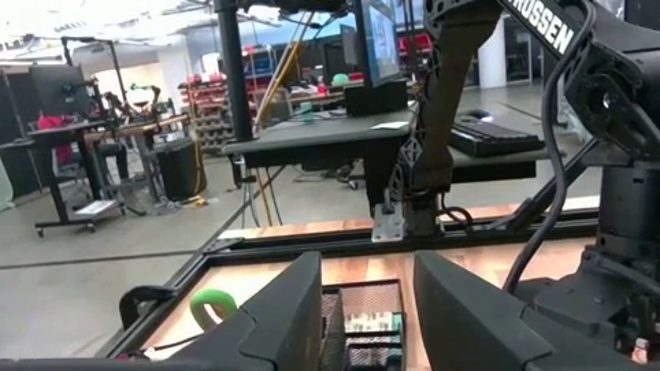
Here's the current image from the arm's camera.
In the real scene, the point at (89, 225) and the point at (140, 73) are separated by 1.92 metres, point to point.
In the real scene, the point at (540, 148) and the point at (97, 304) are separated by 2.53 metres, point to point.
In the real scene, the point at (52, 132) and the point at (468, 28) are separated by 4.57 metres, point to point.
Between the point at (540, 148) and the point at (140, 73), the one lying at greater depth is the point at (140, 73).
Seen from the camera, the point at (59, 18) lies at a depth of 4.84 metres.
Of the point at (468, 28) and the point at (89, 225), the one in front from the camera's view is the point at (468, 28).
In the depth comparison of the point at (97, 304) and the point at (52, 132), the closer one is the point at (97, 304).
